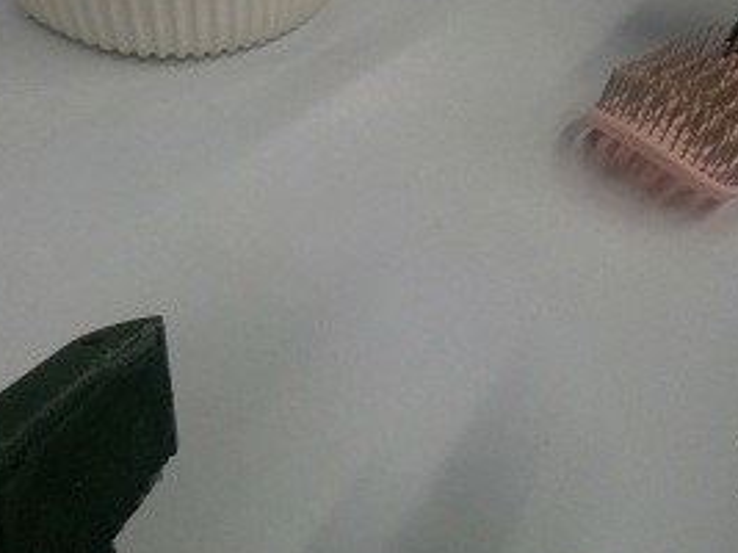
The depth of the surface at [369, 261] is twenty-one centimetres.
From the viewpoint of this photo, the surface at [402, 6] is thirty-three centimetres away.
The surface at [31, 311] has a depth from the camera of eighteen centimetres.
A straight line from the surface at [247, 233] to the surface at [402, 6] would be nineteen centimetres long.
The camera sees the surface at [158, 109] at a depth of twenty-four centimetres.
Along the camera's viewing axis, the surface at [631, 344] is twenty centimetres out.
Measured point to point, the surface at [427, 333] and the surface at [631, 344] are seven centimetres apart.
